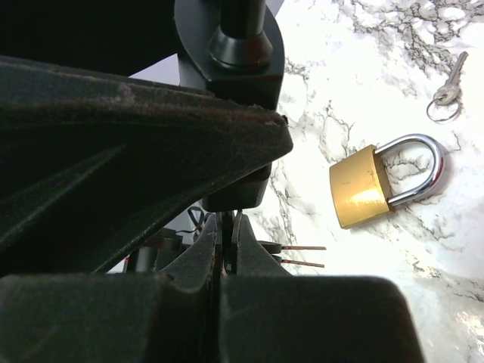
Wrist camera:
**Question:** Give three numbers, x, y, z, in cm: the position of the small silver key relative to the camera, with axes x right, y up, z backward.
**Answer:** (16.3, 7.1, -23.4)

**Question:** With the camera at the origin and axes x right, y up, z backward, what are the coordinates of the silver key blade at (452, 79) in cm?
**Answer:** (16.7, 8.3, -23.5)

**Question:** Assuming the axes x right, y up, z backward, what is the location of the brass padlock in cm relative to the camera?
**Answer:** (10.6, -1.2, -26.1)

